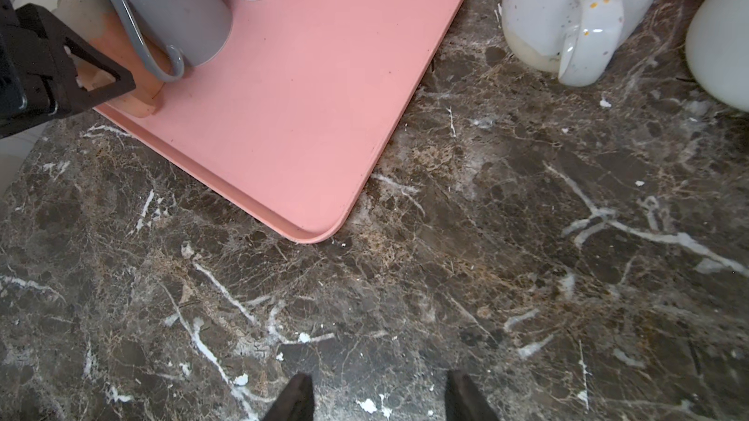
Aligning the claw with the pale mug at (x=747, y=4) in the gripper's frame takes 19 cm right and 10 cm up.
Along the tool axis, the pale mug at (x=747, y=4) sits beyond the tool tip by 13 cm.
